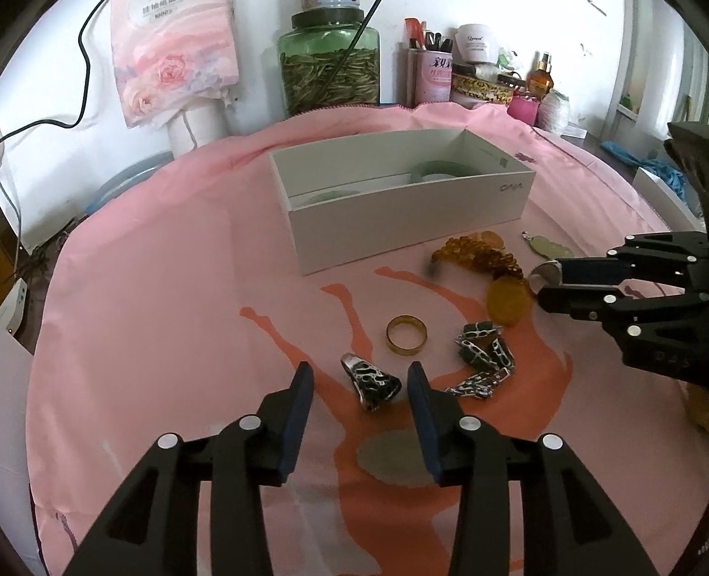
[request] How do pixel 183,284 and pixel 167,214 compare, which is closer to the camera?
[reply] Pixel 183,284 sits closer.
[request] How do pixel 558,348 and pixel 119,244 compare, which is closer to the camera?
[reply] Pixel 558,348 sits closer.
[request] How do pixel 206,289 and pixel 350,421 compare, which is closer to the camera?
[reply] Pixel 350,421 sits closer.
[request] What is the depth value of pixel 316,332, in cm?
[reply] About 14.7 centimetres.
